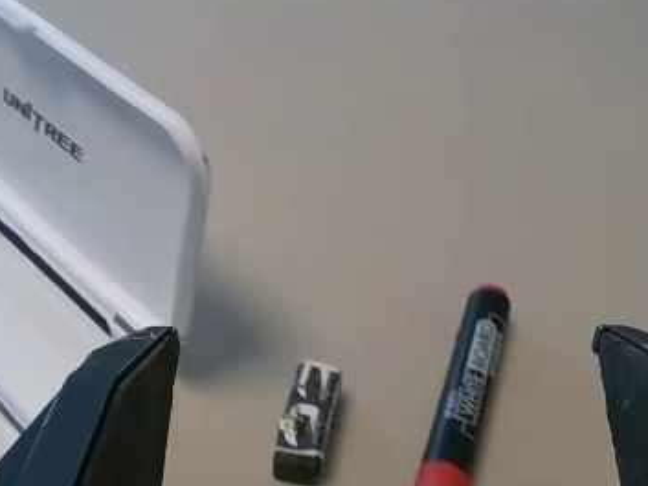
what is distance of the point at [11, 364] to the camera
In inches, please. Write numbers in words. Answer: Ten inches.
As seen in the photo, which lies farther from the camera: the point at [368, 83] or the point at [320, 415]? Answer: The point at [368, 83].
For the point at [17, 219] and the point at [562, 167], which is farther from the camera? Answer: The point at [562, 167].
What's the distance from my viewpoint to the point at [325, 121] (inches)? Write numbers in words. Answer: Sixteen inches.
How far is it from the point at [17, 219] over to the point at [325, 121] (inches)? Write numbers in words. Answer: Seven inches.
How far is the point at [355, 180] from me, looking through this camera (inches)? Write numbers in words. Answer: Fourteen inches.
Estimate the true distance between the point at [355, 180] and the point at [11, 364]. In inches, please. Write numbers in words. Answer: Seven inches.
